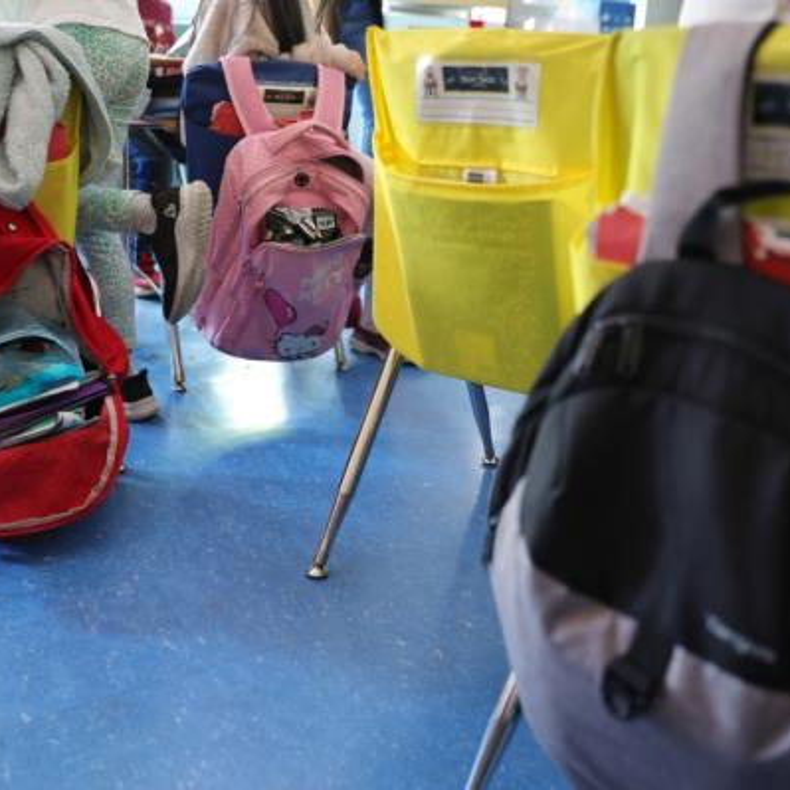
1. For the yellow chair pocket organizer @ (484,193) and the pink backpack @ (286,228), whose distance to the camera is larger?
the pink backpack
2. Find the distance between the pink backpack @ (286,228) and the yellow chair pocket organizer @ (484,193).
72.1 centimeters
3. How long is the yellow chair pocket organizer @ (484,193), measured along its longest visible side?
35.1 centimeters
